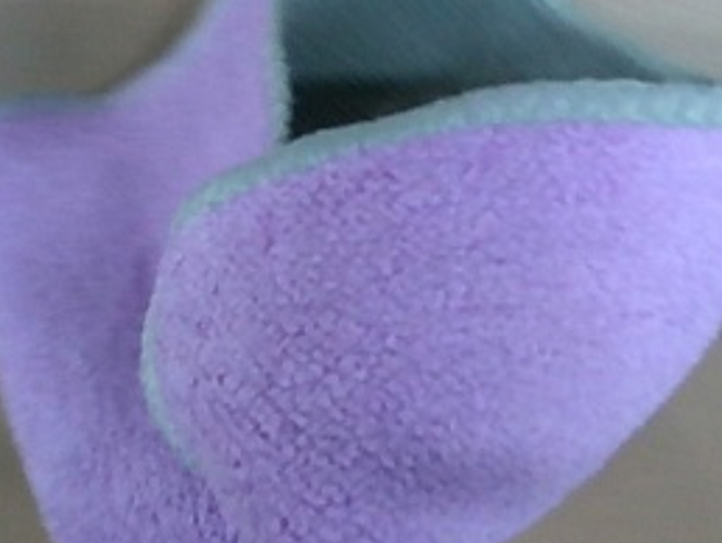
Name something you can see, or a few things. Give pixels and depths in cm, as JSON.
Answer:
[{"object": "towel", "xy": [423, 323], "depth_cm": 14.9}]

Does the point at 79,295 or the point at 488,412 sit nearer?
the point at 488,412

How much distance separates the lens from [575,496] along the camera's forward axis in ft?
0.821

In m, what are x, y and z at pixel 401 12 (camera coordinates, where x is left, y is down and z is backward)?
(-0.009, -0.056, -0.230)

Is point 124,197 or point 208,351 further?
point 124,197

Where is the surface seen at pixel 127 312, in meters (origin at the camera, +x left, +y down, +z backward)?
(0.044, 0.007, -0.210)

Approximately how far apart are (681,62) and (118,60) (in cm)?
12.1

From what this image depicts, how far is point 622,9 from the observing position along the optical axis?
0.225 metres

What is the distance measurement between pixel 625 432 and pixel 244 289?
5.8cm

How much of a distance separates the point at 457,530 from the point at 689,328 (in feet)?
0.142

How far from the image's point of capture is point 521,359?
149mm

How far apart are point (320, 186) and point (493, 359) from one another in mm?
34

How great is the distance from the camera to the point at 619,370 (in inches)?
5.94

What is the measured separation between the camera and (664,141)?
0.151 metres

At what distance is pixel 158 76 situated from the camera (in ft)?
0.748

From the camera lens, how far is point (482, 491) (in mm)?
149

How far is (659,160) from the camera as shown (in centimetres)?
15.1

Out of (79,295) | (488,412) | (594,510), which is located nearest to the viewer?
(488,412)
